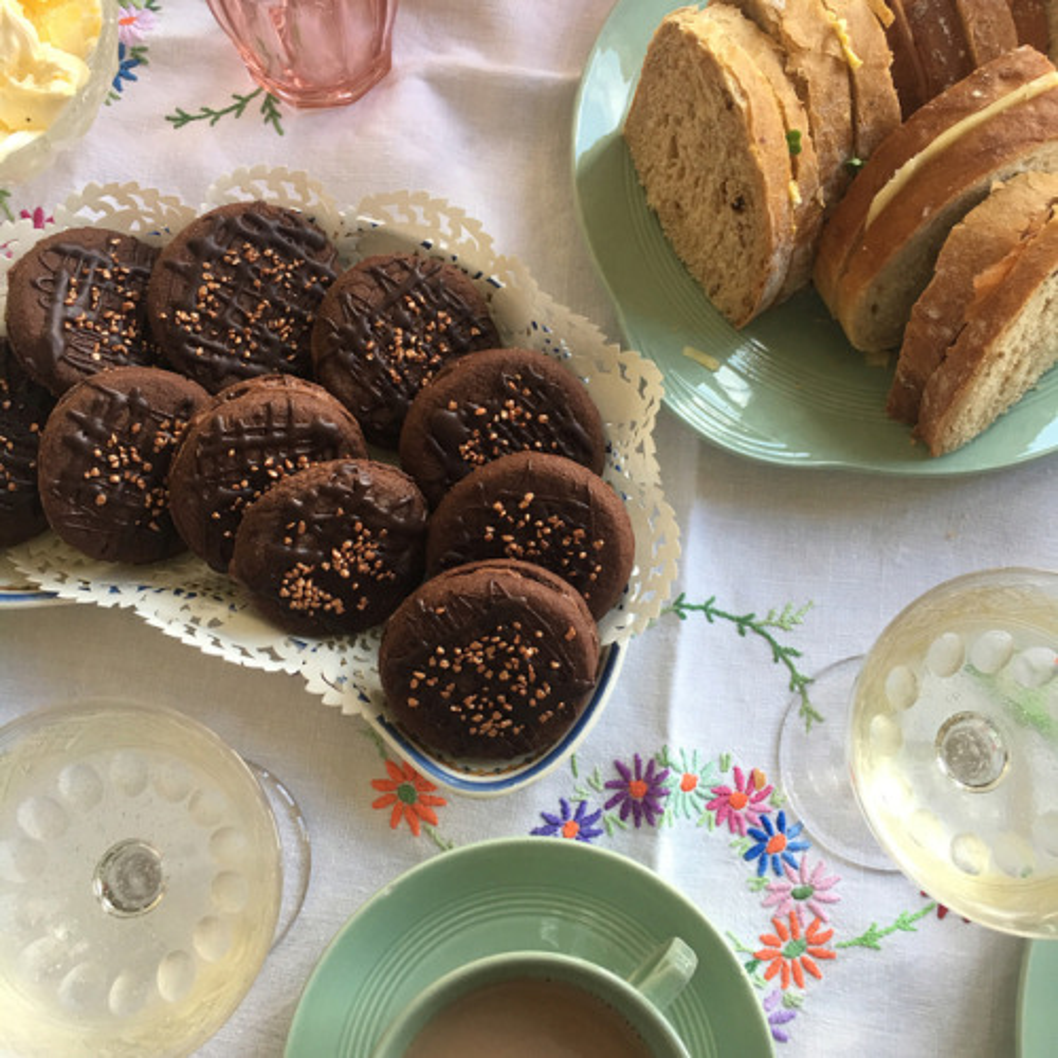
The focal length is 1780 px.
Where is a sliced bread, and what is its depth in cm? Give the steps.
Position in the image: (906, 151)
Endpoints: (813, 278), (1018, 49)
Size in the image = √((1018 - 813)² + (278 - 49)²) = 307 px
Real size ≈ 9.8 cm
Depth = focal length · real size / size in the image = 1780 · 9.8 / 307 = 56.8 cm
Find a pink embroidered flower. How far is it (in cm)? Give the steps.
Position in the image: (803, 891)
Endpoints: (764, 896), (838, 881)
Size in the image = √((838 - 764)² + (896 - 881)²) = 76 px
Real size ≈ 2.4 cm
Depth = focal length · real size / size in the image = 1780 · 2.4 / 76 = 56.2 cm
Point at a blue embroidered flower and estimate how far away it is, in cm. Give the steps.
Position in the image: (572, 822)
Endpoints: (530, 832), (597, 822)
Size in the image = √((597 - 530)² + (832 - 822)²) = 68 px
Real size ≈ 2.2 cm
Depth = focal length · real size / size in the image = 1780 · 2.2 / 68 = 57.6 cm
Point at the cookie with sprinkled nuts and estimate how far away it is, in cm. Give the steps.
Position in the image: (489, 661)
Endpoints: (386, 695), (595, 627)
Size in the image = √((595 - 386)² + (695 - 627)²) = 220 px
Real size ≈ 6.6 cm
Depth = focal length · real size / size in the image = 1780 · 6.6 / 220 = 53.4 cm
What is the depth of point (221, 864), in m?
0.527
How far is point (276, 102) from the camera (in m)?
0.630
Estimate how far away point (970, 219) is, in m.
0.559
